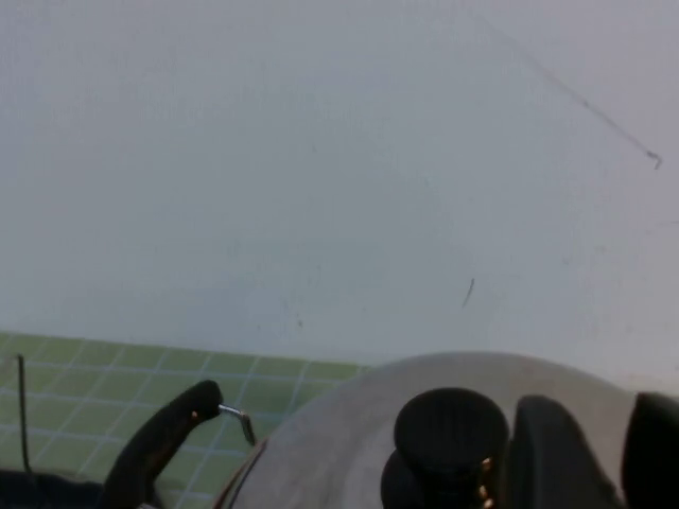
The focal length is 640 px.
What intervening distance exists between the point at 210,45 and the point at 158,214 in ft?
0.48

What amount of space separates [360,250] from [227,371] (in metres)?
0.15

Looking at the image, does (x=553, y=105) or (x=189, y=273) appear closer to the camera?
(x=553, y=105)

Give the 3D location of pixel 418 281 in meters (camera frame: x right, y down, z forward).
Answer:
(0.060, 0.010, 0.475)

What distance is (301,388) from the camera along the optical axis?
489 millimetres

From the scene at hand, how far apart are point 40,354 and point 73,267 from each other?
0.08 m

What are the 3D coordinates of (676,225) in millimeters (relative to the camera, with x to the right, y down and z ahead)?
(204, -26, 391)

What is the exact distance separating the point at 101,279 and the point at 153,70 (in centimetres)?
20.9

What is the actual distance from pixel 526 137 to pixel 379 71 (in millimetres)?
95

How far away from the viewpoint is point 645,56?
1.114 ft

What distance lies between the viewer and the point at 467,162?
15.84 inches

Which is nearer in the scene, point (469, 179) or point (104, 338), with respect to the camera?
point (469, 179)

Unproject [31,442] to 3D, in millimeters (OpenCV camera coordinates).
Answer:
(-226, 129, 478)

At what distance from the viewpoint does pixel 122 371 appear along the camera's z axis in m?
0.53

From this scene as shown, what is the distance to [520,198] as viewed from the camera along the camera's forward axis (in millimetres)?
407

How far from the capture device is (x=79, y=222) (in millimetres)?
518

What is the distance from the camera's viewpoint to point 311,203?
1.502ft

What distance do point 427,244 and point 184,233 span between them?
189mm

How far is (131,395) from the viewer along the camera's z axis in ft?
1.67

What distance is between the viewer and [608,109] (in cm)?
36.0

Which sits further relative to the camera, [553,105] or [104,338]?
[104,338]
